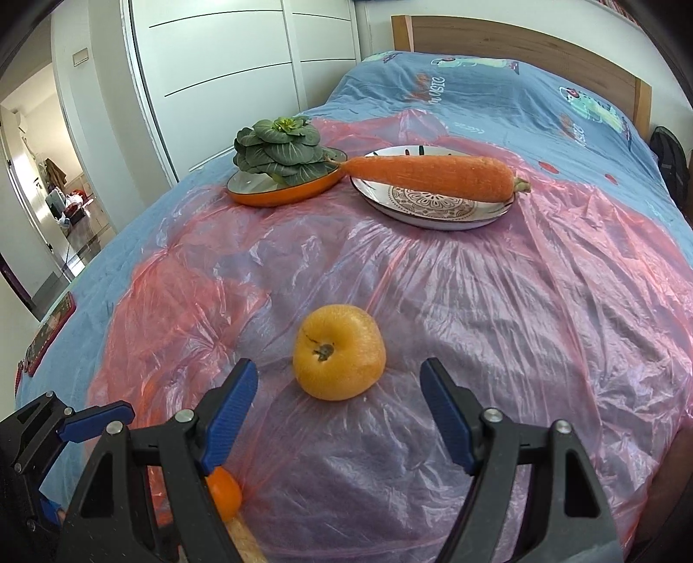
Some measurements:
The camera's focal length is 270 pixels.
In the depth comparison of the spot at (480, 173) and the spot at (517, 158), the closer one is the spot at (480, 173).
Between the spot at (409, 192) and the spot at (319, 413), the nearer to the camera turns out to be the spot at (319, 413).
In the real scene, the spot at (409, 192) and the spot at (319, 413) are separated by 9.5 inches, point to point.
In camera coordinates, the spot at (184, 211) has a depth of 11.6 inches.
The depth of the spot at (380, 190) is 10.9 inches.
The estimated depth of the spot at (271, 273) from the camera is 8.1 inches.
